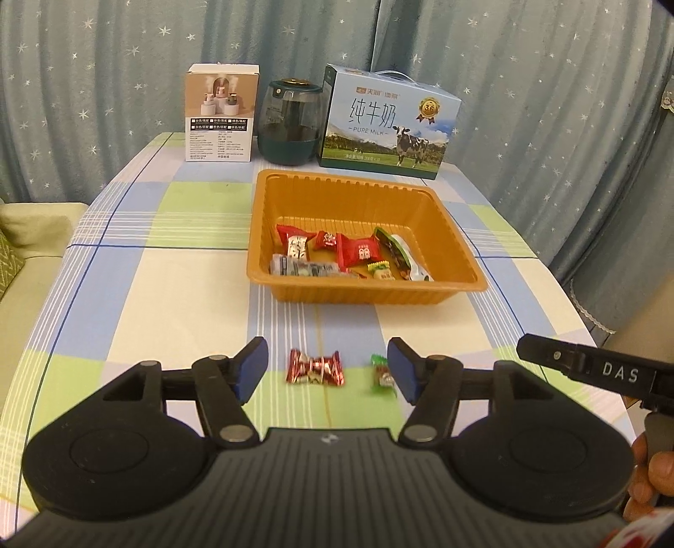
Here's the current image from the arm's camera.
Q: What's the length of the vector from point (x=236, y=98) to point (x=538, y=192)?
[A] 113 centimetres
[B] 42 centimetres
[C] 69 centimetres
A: [A]
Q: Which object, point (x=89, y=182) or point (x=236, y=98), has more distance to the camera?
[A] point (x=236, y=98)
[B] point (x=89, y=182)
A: [B]
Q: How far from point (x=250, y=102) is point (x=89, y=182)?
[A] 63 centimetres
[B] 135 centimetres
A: [A]
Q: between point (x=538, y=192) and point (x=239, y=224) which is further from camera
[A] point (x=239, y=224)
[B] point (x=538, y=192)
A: [B]
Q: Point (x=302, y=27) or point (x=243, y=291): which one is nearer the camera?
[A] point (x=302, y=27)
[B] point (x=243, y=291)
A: [B]
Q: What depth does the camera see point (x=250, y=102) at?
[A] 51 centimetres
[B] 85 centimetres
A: [A]
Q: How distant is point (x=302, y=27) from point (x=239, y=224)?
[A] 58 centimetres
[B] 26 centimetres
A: [A]
